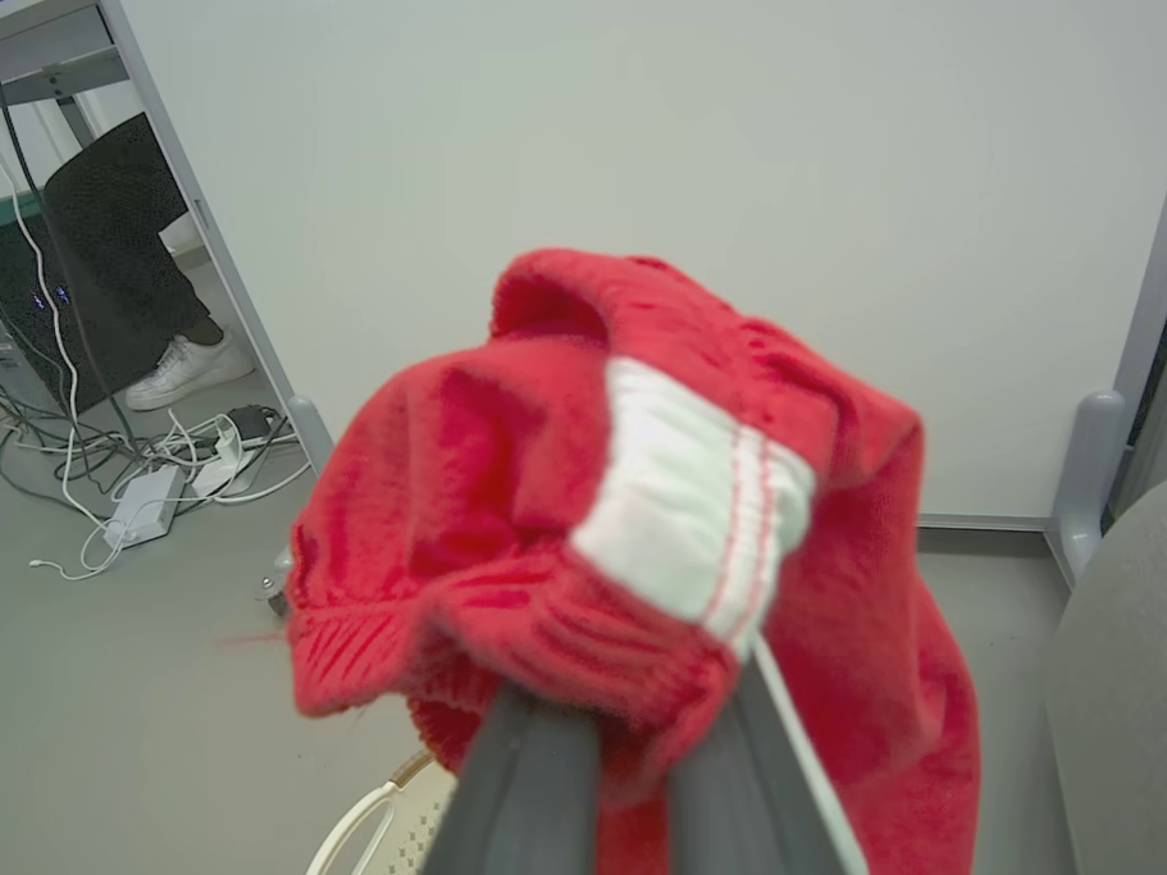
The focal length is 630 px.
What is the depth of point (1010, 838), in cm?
50.7
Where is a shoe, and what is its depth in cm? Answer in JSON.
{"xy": [197, 367], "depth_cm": 154.3}
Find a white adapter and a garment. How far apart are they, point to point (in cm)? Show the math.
White adapter: at (146, 504), depth ≈ 107.9 cm
Garment: at (112, 194), depth ≈ 125.2 cm
Difference across the image ≈ 66.5 cm
Depth difference = 125.2 − 107.9 = 17.3 cm
Total distance = √(difference across the image² + depth difference²) = √(66.5² + 17.3²) = 68.7 cm
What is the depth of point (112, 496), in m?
1.152
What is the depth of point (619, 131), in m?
0.569
